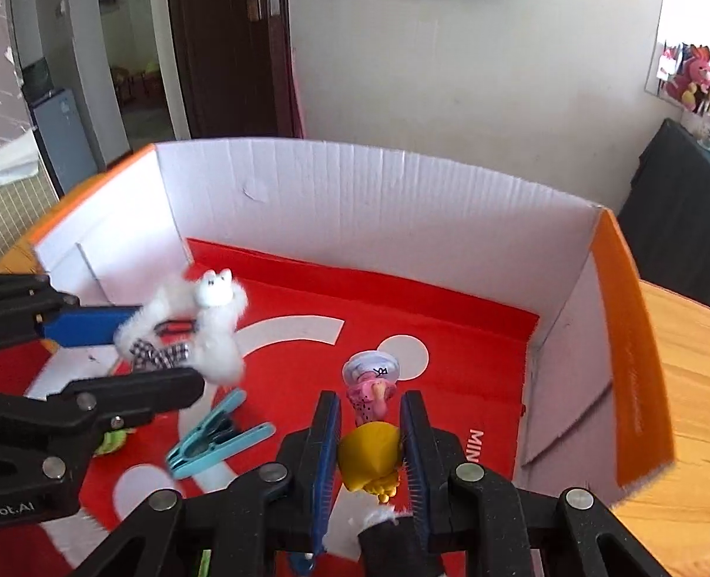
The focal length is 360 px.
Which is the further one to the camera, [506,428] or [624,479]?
[506,428]

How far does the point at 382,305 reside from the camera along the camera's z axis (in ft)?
0.778

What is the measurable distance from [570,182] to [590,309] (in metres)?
1.182

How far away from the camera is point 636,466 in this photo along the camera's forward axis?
6.8 cm

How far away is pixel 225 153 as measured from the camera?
0.204m

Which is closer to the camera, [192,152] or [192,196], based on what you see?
[192,152]

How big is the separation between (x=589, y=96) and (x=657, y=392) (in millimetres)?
1180

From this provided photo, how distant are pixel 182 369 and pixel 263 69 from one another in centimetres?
106.7

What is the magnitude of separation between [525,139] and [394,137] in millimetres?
472

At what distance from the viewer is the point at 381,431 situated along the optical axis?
0.099m

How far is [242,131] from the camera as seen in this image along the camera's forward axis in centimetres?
119.4

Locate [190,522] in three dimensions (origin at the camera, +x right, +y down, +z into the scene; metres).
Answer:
(-0.037, 0.050, 0.061)

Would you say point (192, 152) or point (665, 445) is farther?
point (192, 152)

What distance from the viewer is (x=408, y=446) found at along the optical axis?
0.301 ft

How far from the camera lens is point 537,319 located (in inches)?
7.78

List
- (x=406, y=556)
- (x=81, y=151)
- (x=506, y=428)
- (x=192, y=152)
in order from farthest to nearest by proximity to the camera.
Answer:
(x=81, y=151) → (x=192, y=152) → (x=506, y=428) → (x=406, y=556)

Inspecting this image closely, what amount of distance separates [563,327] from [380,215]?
121mm

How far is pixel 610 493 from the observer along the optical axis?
0.262 feet

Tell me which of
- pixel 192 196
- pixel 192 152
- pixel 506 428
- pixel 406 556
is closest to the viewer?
pixel 406 556

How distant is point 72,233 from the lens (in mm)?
160

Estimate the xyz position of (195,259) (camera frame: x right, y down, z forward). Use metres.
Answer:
(-0.128, -0.024, 0.272)

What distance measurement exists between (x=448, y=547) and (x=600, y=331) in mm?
111

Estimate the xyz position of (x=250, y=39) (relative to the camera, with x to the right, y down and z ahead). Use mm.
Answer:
(-313, -744, 861)
